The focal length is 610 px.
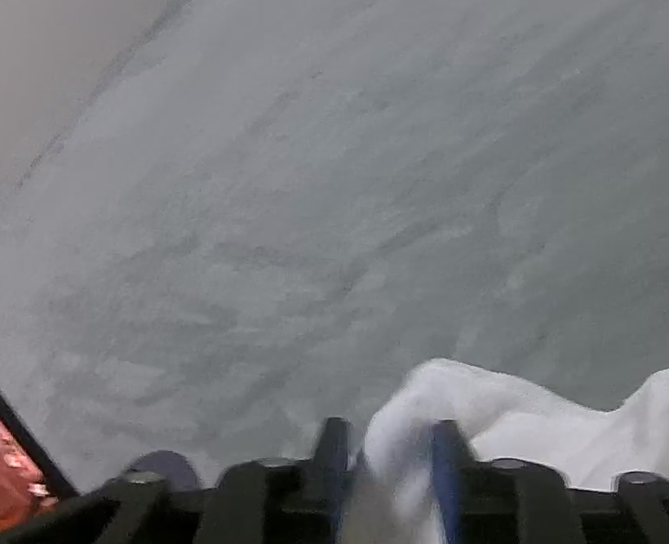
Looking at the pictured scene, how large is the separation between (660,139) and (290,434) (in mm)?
193

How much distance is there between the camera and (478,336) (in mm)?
214

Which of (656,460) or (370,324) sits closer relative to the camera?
(656,460)

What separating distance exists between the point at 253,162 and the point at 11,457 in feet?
0.827

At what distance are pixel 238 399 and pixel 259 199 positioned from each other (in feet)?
0.475

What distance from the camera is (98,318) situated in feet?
1.356

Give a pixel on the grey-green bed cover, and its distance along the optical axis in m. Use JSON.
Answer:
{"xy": [464, 94], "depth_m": 0.319}

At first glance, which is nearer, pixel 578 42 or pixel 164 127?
pixel 578 42

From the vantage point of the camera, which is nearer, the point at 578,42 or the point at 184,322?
the point at 578,42

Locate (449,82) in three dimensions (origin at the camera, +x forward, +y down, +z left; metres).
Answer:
(0.335, -0.109, -0.065)

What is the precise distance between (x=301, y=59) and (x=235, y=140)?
0.320 feet

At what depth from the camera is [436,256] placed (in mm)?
253

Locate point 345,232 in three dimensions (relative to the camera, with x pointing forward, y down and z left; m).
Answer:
(0.301, -0.020, -0.005)

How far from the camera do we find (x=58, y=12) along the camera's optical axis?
1582 mm

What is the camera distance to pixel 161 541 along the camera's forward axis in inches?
3.08

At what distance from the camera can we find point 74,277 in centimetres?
49.0

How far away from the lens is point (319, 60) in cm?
46.7

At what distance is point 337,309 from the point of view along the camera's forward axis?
26.8cm
